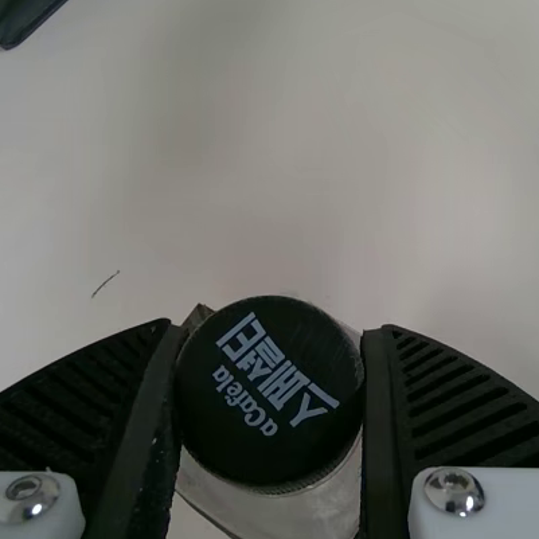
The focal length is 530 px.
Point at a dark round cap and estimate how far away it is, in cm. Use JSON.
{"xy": [268, 377], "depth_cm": 10.7}
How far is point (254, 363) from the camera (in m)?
0.108
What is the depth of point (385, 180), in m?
0.355
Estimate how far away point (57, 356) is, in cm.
30.1
